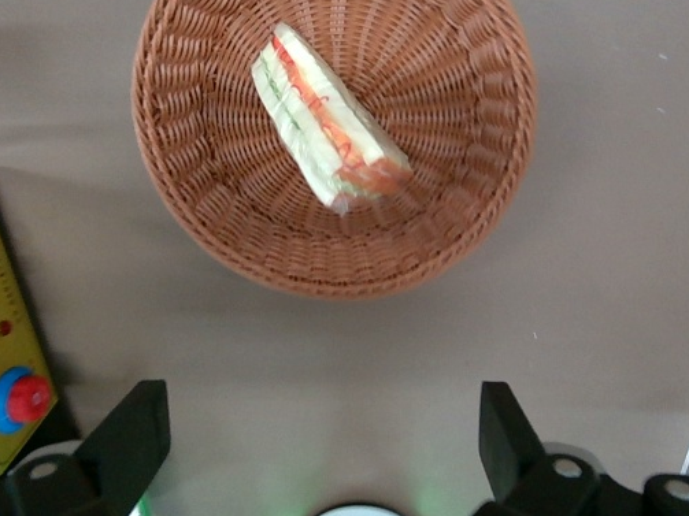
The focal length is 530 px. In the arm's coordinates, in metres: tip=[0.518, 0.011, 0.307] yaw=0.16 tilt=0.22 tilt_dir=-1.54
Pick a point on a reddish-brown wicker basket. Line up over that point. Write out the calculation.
Reddish-brown wicker basket: at (402, 10)
Where the gripper would land: (355, 191)
Error right in the image ≈ 0.032 m
Error up in the image ≈ 0.105 m
Image right, in the arm's axes = (cos(yaw), sin(yaw)) = (cos(0.16), sin(0.16)) = (0.987, 0.159)
Image up, in the arm's axes = (-sin(yaw), cos(yaw)) = (-0.159, 0.987)
Move = error right · image right + error up · image up = 0.032 · (0.987, 0.159) + 0.105 · (-0.159, 0.987) = (0.015, 0.109) m
Goal = tip + move = (0.518, 0.011) + (0.015, 0.109) = (0.533, 0.120) m
Distance to move = √(0.015² + 0.109²) = 0.110 m
Lined up to begin with (within 0.02 m)? 0.110 ≥ 0.02, so no
